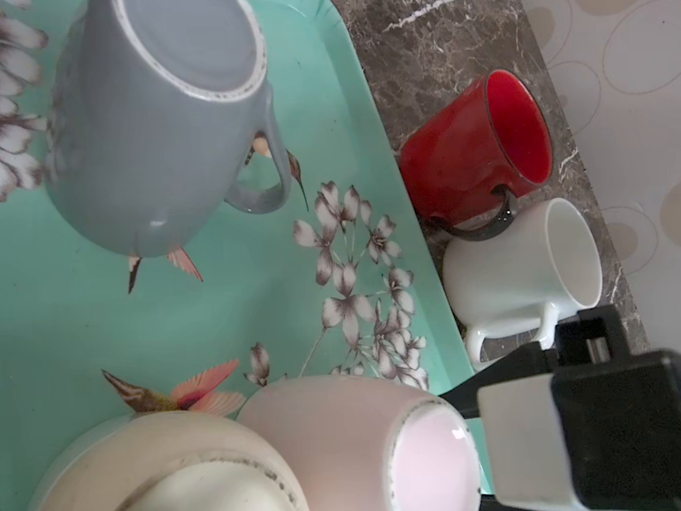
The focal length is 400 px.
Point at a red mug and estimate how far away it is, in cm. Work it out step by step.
Position in the image: (476, 158)
Edge pixels: (439, 112), (514, 200)
Size in pixels = √((514 − 439)² + (200 − 112)²) = 116 px
Physical size ≈ 8.6 cm
Depth = focal length × physical size / size in pixels = 400 × 8.6 / 116 = 29.7 cm
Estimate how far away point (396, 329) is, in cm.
30.2
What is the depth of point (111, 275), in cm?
19.9
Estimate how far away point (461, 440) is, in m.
0.157
